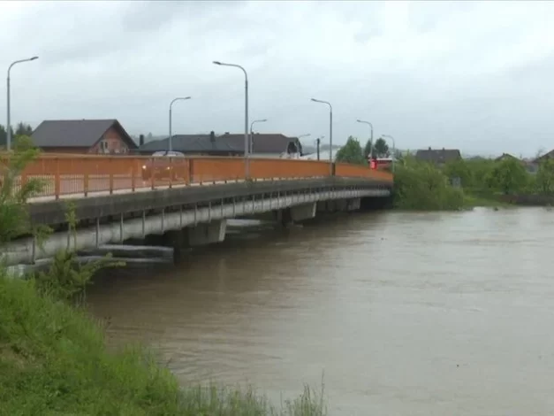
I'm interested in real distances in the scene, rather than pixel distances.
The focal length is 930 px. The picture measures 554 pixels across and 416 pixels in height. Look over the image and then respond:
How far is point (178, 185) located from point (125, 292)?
5.71 meters

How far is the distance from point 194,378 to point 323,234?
32572mm

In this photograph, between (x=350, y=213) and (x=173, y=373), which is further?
(x=350, y=213)

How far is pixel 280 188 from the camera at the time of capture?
40.8 m

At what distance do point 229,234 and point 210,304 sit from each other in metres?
22.9

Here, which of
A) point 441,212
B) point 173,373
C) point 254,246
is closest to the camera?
point 173,373

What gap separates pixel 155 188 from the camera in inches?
1007

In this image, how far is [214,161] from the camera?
106 ft

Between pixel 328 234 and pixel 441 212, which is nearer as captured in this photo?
pixel 328 234

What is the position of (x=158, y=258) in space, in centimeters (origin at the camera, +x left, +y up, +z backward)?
(393, -169, -3100)

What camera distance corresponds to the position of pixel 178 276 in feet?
87.1

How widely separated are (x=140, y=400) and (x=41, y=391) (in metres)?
1.23

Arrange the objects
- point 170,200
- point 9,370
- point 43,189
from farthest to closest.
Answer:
point 170,200
point 43,189
point 9,370

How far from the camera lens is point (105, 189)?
2171 cm

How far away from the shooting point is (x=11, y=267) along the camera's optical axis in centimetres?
1587

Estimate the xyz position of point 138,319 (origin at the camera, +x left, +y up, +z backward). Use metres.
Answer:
(2.78, -2.24, -18.76)

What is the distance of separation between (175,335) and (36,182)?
4.34m

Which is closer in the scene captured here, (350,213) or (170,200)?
(170,200)

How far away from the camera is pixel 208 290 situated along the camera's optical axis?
2373 cm

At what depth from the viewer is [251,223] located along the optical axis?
53.5 m

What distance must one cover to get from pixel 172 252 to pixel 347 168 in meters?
28.4

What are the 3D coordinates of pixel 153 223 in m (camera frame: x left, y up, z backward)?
(3.34, -0.42, -25.21)

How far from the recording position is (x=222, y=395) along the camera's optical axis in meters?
11.6
